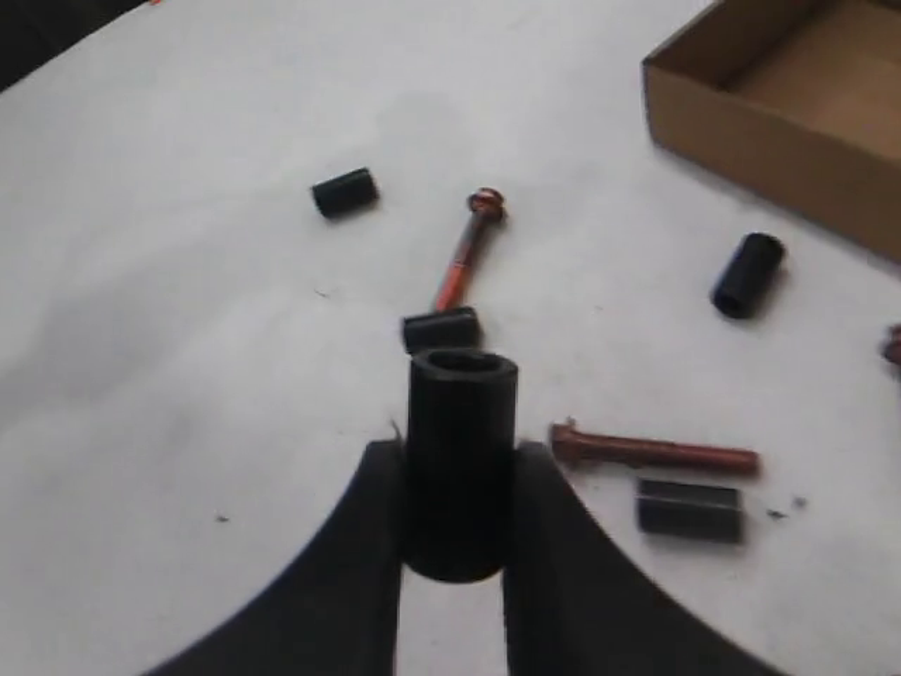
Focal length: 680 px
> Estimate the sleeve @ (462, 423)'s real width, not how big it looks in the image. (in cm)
1.6 cm.
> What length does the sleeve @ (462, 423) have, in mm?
36 mm.
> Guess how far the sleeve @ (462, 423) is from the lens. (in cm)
10.0 cm.
